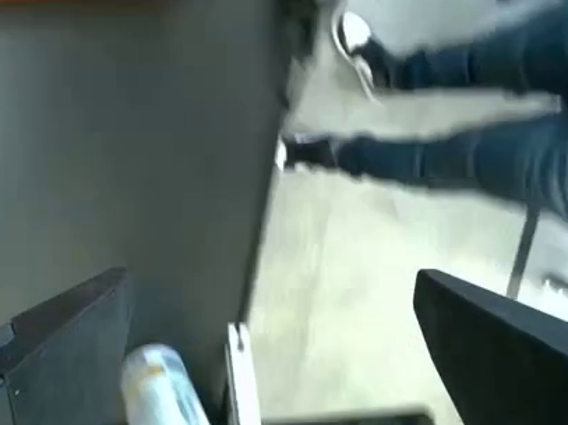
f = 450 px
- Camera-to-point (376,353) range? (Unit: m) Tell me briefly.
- The camera sees point (376,353) at a depth of 1.79 meters.
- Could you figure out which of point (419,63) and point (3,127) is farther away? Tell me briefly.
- Between point (419,63) and point (3,127), the object deeper in the scene is point (419,63).
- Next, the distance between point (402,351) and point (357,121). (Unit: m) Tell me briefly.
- Point (402,351) and point (357,121) sit about 0.95 meters from each other.
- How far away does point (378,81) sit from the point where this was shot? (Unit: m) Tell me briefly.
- Relative to the camera, point (378,81) sits at a depth of 1.41 meters.
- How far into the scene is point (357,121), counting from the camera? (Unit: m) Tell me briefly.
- From the viewpoint of this photo, point (357,121) is 1.50 meters away.
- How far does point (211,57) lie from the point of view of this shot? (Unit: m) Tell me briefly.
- In camera coordinates, point (211,57) has a depth of 0.37 meters.
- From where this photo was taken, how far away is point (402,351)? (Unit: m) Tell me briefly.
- Point (402,351) has a depth from the camera of 1.86 meters.
